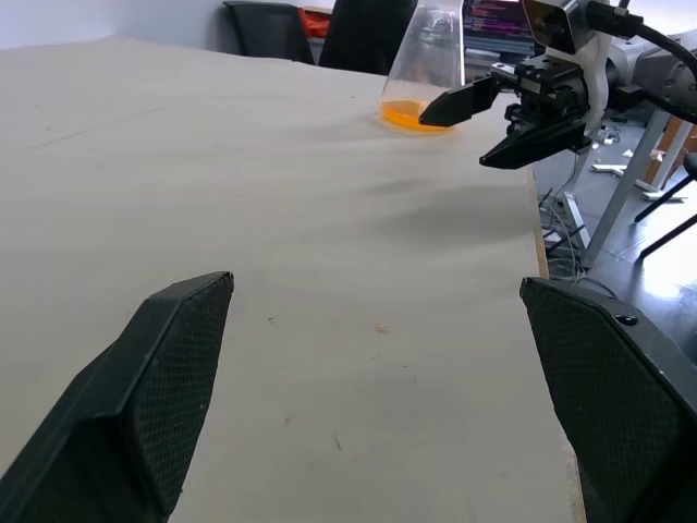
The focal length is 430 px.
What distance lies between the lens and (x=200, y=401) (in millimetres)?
80

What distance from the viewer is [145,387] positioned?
0.198ft

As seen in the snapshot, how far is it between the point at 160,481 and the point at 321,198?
0.264m

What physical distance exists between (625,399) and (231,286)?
0.083 m

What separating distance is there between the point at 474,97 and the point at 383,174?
103 mm

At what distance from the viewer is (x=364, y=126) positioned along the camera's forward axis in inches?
18.92

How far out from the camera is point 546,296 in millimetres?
93

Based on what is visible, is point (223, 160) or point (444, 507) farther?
point (223, 160)

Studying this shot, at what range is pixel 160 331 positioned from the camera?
0.068 m

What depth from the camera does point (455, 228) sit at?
0.973ft

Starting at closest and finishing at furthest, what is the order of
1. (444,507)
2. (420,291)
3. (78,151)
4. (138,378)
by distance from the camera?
(138,378), (444,507), (420,291), (78,151)

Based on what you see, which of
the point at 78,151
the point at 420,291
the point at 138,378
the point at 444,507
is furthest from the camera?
the point at 78,151

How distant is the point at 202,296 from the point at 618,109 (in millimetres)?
356

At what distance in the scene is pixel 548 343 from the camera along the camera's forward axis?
0.091 metres

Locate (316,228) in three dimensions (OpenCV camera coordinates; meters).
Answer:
(-0.019, -0.022, 0.278)

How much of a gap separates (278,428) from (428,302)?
0.105 meters

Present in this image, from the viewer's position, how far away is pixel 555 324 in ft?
0.290

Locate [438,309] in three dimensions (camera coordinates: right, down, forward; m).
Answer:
(0.047, 0.025, 0.219)

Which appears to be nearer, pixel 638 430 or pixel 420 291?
pixel 638 430

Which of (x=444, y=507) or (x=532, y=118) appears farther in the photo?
(x=532, y=118)

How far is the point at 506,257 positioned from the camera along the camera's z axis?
0.271 metres

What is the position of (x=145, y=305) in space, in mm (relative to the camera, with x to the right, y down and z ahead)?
(-36, 8, 76)
